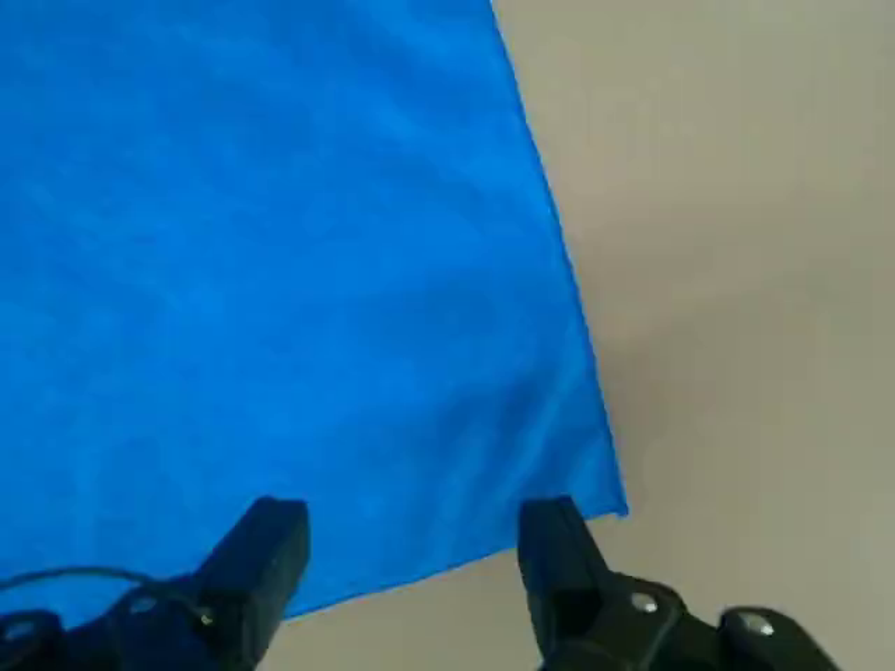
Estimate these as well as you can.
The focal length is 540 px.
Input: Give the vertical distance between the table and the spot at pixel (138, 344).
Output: It's 0.0 centimeters up.
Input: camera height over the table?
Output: The camera is at 27.8 centimeters.
